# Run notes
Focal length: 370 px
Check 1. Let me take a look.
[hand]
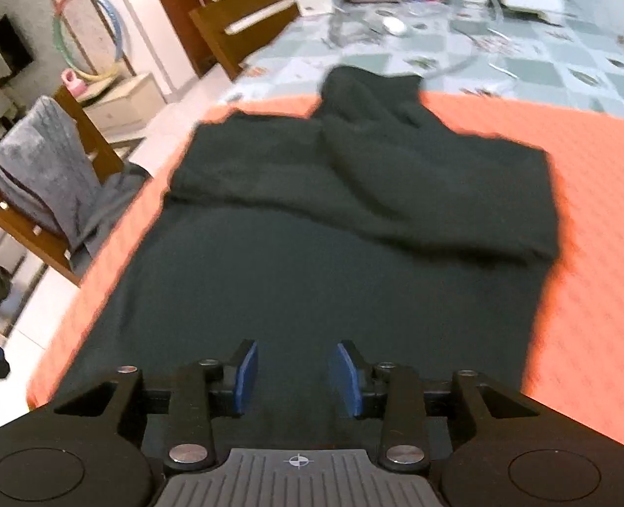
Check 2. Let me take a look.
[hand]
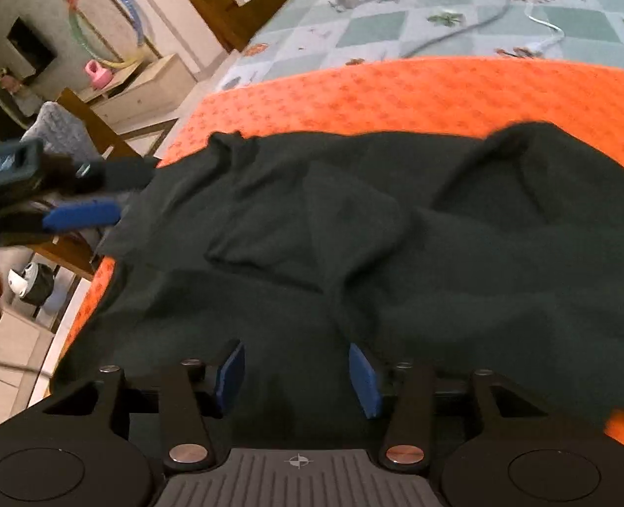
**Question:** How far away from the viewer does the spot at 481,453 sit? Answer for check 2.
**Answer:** 5.5 centimetres or so.

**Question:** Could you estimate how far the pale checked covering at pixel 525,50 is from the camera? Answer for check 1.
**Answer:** The camera is 51.7 centimetres from the pale checked covering at pixel 525,50.

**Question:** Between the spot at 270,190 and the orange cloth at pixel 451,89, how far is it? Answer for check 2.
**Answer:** Roughly 20.5 centimetres in a straight line.

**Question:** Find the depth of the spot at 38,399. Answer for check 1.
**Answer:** 31.5 centimetres.

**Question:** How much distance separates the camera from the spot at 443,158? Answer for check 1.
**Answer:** 32.5 centimetres, roughly.

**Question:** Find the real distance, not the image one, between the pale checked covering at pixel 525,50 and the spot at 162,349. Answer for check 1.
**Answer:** It comes to 73.2 centimetres.

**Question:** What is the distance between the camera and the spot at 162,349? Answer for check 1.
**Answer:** 31.1 centimetres from the camera.

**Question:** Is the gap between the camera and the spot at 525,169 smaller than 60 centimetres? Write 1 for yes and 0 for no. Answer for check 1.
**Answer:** 1

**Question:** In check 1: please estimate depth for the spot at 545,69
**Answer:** Around 46.6 centimetres.

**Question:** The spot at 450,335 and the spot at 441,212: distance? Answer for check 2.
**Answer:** Roughly 8.6 centimetres in a straight line.

